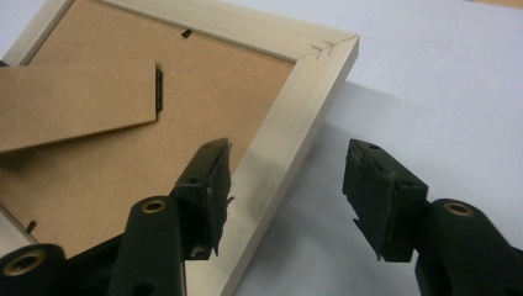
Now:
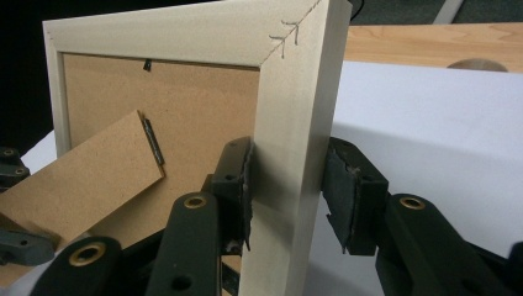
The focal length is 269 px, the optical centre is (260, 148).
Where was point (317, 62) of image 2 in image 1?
moved
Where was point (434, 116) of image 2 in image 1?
[408, 39]
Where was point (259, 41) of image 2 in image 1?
moved
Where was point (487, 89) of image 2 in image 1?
[461, 17]
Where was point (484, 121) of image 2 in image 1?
[453, 47]
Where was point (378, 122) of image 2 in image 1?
hidden
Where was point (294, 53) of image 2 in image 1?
moved
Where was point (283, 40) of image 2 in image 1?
moved
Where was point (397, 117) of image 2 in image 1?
[371, 38]
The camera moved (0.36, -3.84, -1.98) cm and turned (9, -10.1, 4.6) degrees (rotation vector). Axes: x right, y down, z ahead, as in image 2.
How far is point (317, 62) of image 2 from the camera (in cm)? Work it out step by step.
In image 1: it moved, so can't triangulate
Estimated depth ≈ 8.1 cm
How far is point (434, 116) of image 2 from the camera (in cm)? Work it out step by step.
In image 1: (408, 39)
Lens distortion: small
Without the rotation = (408, 39) rotated by (-9, 10.1, -4.6) degrees = (457, 62)
Shift in y = 62 − 116 = -54 px
Pixels from centre = 62 − 148 = -86 px
Depth = (focal length × move down − pixels from centre × move ahead) / shift = (269 × (-3.84) − (-86) × (-1.98)) / (-54) = (-1032.96 − 170.28) / (-54) = -1203.24 / (-54) = 22.3 cm
